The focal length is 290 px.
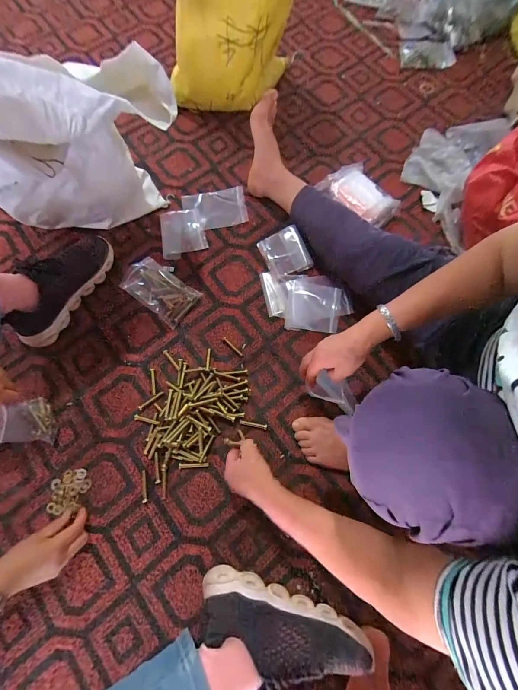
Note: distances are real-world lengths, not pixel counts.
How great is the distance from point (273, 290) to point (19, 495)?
0.61m

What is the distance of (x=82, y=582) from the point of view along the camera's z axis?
1.589ft

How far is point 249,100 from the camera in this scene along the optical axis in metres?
0.81

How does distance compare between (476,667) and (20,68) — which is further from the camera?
(20,68)

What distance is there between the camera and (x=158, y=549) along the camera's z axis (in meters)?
0.50

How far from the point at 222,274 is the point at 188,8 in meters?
0.56

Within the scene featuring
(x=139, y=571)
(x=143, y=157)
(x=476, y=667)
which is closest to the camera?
(x=476, y=667)

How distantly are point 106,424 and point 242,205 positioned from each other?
554mm

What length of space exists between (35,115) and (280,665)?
0.77 m

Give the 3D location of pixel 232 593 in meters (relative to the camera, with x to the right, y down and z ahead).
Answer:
(-0.039, 0.372, 0.429)

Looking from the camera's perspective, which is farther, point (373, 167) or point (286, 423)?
point (373, 167)

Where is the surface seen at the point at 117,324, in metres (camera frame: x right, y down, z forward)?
(-0.298, -0.043, 0.617)

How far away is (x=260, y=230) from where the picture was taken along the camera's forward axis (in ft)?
2.22

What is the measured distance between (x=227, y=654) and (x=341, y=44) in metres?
1.45

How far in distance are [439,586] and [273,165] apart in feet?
2.42

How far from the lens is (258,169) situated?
0.66 metres

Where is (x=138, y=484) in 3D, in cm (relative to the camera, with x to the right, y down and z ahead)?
(-21.9, 25.3, 52.6)

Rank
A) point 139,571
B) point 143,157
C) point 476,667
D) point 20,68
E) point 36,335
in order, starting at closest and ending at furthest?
point 476,667, point 20,68, point 139,571, point 36,335, point 143,157

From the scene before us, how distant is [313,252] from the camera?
2.092ft

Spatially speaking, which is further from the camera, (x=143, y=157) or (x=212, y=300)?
(x=143, y=157)

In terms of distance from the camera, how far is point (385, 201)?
670 mm

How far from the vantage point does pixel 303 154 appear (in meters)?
0.75

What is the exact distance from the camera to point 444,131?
777 mm
